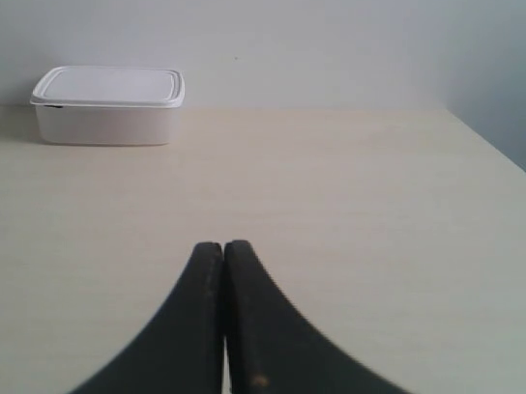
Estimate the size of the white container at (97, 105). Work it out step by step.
Actual span ≈ 17.6 cm
Opposite edges: (32, 103), (179, 108)
Span in the image = √((179 - 32)² + (108 - 103)²) = 147 px
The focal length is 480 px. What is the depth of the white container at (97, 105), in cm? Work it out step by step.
Distance = focal length · actual span / span in the image = 480 · 17.6 / 147 = 57.5 cm
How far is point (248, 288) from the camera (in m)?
0.091
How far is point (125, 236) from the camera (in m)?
0.447
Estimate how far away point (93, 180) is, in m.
0.533
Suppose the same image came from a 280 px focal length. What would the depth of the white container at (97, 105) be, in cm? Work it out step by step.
Distance = focal length · actual span / span in the image = 280 · 17.6 / 147 = 33.5 cm
